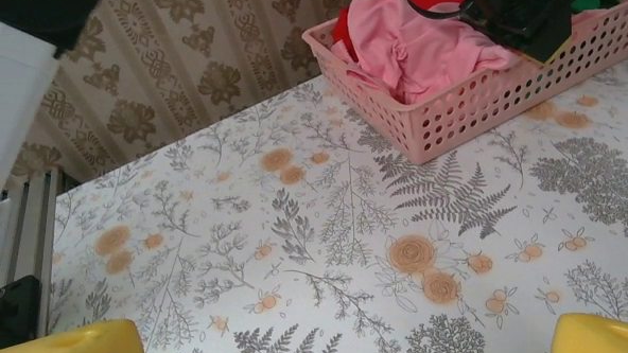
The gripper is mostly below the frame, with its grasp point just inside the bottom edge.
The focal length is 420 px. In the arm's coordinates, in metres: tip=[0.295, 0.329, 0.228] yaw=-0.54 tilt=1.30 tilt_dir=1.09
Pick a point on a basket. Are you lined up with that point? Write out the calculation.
Basket: at (483, 105)
Spot straight below the gripper: below the picture
Error right in the picture ~ 0.117 m
Error up in the picture ~ 0.326 m
Picture right, in the arm's axes = (cos(yaw), sin(yaw)) = (cos(-0.54), sin(-0.54)) = (0.858, -0.514)
Picture up, in the arm's axes = (-sin(yaw), cos(yaw)) = (0.514, 0.858)
Move = error right * picture right + error up * picture up = 0.117 * (0.858, -0.514) + 0.326 * (0.514, 0.858) = (0.268, 0.220) m
Target = tip + move = (0.295, 0.329) + (0.268, 0.220) = (0.563, 0.549) m
Length of the move = sqrt(0.268**2 + 0.220**2) = 0.347 m
Lined up (within 0.02 m)? 0.347 >= 0.02, so no
